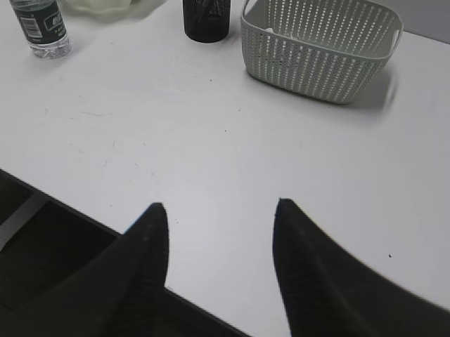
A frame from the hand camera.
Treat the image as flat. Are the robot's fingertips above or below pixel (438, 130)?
Below
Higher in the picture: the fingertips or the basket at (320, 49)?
The basket at (320, 49)
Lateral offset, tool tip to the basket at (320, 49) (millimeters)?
Right by 125 mm
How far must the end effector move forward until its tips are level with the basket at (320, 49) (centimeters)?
Approximately 33.6 cm
